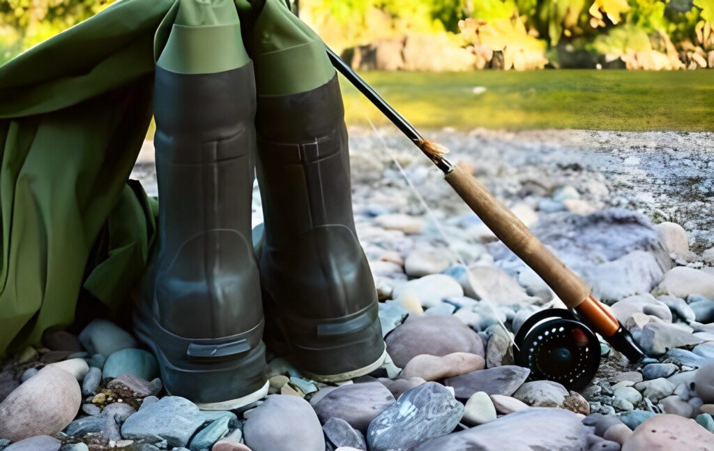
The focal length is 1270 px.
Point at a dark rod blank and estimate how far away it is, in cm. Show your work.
Position in the image: (375, 98)
Edge pixels: (325, 47), (420, 142)
Span in pixels = √((420 − 325)² + (142 − 47)²) = 134 px
True span ≈ 13.7 cm
Depth = focal length × true span ÷ span in pixels = 1270 × 13.7 ÷ 134 = 129.8 cm
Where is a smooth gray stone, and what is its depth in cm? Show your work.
Position in the image: (431, 338)
Edge pixels: (386, 341), (478, 336)
Span in pixels = √((478 − 386)² + (341 − 336)²) = 92 px
True span ≈ 9.8 cm
Depth = focal length × true span ÷ span in pixels = 1270 × 9.8 ÷ 92 = 135.3 cm
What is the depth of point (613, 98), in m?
1.759
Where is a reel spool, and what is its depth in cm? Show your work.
Position in the image: (558, 349)
Edge pixels: (521, 326), (596, 371)
Span in pixels = √((596 − 521)² + (371 − 326)²) = 87 px
True span ≈ 8.8 cm
Depth = focal length × true span ÷ span in pixels = 1270 × 8.8 ÷ 87 = 128.5 cm
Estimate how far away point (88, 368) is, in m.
1.277
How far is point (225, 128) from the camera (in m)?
1.169
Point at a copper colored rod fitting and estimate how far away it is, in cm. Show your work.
Position in the image: (598, 317)
Edge pixels: (582, 301), (616, 332)
Span in pixels = √((616 − 582)² + (332 − 301)²) = 46 px
True span ≈ 4.6 cm
Depth = focal length × true span ÷ span in pixels = 1270 × 4.6 ÷ 46 = 127.0 cm
